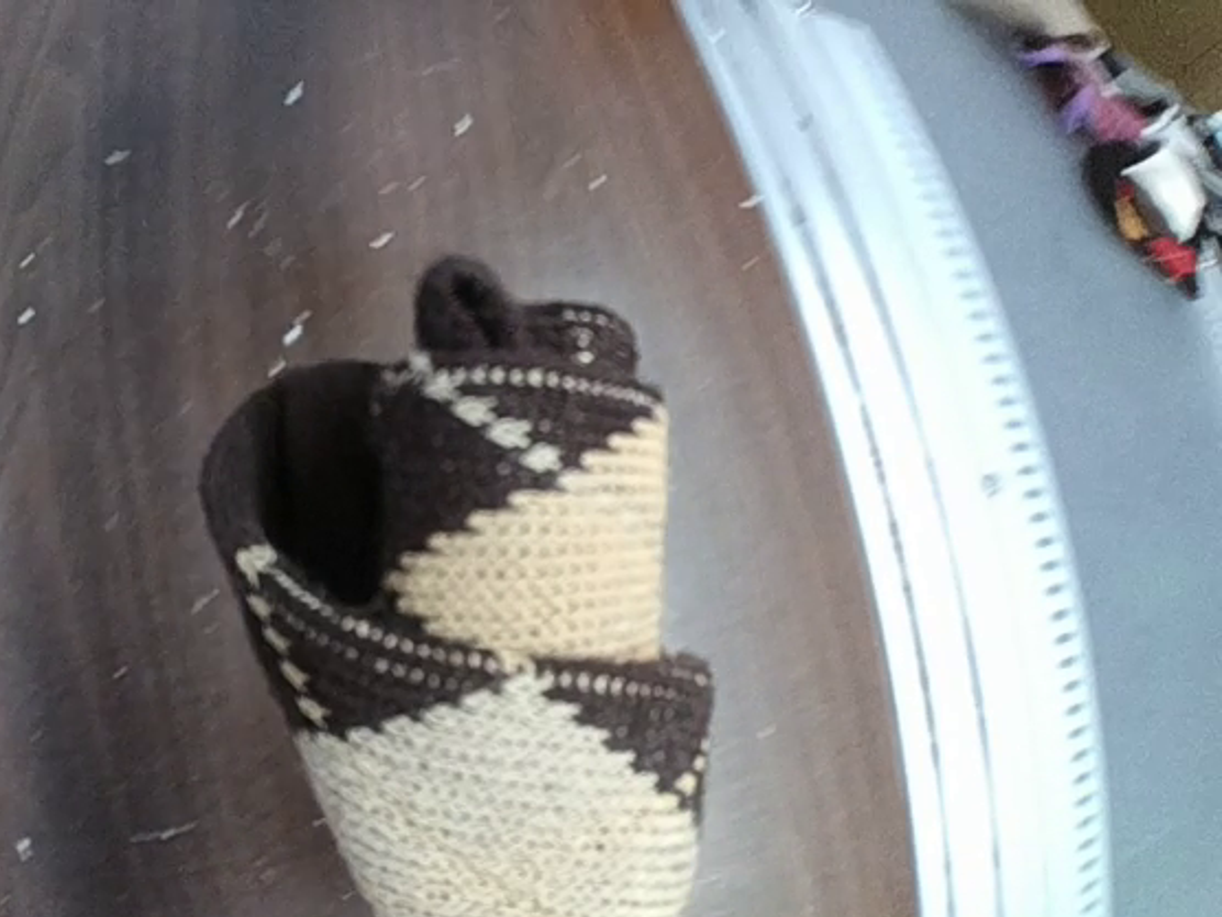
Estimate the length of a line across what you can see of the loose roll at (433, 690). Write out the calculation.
Actual size ≈ 3.6 cm
Endpoints: (295, 742), (662, 605)
Size in pixels = √((662 − 295)² + (742 − 605)²) = 392 px
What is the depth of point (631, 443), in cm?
6.4
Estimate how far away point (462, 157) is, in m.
0.240
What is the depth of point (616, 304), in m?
0.243
